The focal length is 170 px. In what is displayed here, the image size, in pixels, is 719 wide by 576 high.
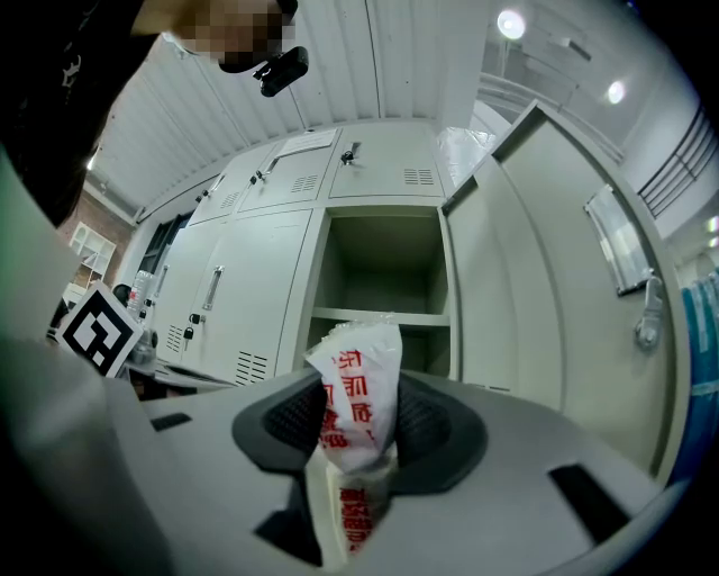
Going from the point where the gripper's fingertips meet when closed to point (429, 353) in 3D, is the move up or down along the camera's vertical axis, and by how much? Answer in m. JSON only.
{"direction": "down", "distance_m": 0.176}

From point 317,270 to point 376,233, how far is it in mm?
194

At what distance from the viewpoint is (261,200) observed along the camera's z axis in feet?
1.33

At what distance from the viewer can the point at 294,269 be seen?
0.30 m

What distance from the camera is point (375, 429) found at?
0.07 meters

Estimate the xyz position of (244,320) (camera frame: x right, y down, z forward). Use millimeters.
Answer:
(-221, 67, 283)

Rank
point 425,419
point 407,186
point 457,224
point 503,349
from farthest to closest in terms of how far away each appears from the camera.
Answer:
1. point 407,186
2. point 457,224
3. point 503,349
4. point 425,419

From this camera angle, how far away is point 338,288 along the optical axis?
0.57 meters

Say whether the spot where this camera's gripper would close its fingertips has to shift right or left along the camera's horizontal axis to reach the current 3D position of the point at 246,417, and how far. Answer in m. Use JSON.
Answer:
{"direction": "left", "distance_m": 0.032}

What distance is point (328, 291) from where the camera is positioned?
480 mm

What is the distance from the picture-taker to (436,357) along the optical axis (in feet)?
1.46

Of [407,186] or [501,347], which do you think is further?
[407,186]

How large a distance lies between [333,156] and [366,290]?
1.638 feet

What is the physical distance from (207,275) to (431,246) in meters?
0.61

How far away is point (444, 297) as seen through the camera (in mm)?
418

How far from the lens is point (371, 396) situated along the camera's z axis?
7.9 cm

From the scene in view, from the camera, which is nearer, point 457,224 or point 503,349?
point 503,349

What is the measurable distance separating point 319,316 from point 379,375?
26.0 centimetres

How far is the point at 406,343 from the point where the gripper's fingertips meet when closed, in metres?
0.56

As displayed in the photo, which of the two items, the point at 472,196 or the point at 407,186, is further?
the point at 407,186

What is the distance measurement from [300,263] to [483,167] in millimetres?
354

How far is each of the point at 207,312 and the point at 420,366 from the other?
0.67 metres

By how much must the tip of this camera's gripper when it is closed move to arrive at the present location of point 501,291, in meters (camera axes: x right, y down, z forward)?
(0.181, -0.044, 0.066)

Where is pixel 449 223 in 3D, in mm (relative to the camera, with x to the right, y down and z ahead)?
(173, -119, 294)

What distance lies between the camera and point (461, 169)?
0.39 m

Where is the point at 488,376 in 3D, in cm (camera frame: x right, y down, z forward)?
(15.9, 11.3, 16.5)

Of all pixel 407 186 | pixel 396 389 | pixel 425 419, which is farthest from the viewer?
pixel 407 186
